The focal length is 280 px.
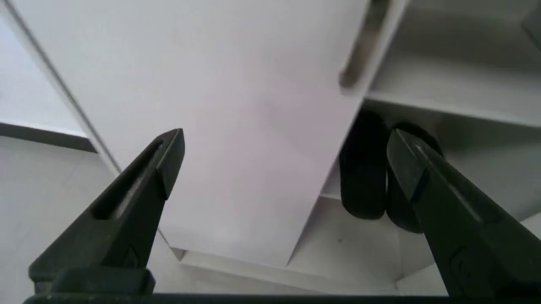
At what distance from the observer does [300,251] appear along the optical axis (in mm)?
539

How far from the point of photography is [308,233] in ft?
1.807

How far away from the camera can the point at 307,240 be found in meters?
0.544

